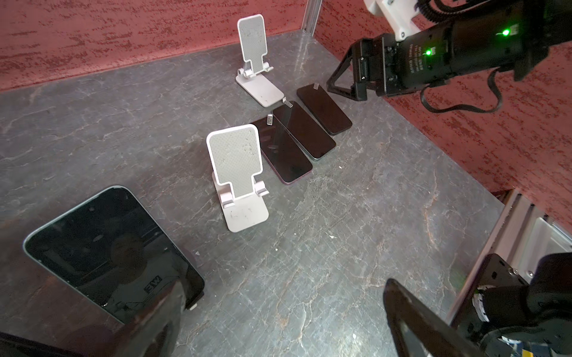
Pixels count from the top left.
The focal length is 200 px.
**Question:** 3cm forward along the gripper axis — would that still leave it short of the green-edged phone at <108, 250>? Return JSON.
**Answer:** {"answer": true}

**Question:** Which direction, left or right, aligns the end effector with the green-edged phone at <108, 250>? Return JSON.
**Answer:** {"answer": "left"}

